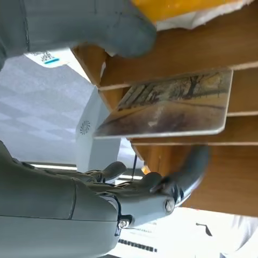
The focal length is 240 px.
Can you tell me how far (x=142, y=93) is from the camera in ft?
0.402

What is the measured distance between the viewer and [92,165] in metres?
1.237

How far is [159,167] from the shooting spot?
218mm

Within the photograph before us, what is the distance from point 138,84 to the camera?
132 mm

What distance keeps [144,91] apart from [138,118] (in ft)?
0.084

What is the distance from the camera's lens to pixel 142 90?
12.7 centimetres

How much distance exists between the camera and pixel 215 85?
3.97 inches

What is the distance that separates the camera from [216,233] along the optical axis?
672mm

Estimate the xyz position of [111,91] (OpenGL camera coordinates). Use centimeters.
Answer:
(-1.0, 2.3, -15.2)

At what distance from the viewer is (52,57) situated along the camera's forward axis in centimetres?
22.1

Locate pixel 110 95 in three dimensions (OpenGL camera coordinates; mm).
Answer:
(-11, 21, -152)

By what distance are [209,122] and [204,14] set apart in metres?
0.061

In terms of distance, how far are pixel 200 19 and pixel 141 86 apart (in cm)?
4.4

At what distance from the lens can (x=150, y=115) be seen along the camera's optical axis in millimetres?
101

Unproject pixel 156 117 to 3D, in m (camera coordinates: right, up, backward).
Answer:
(0.011, 0.005, -0.098)
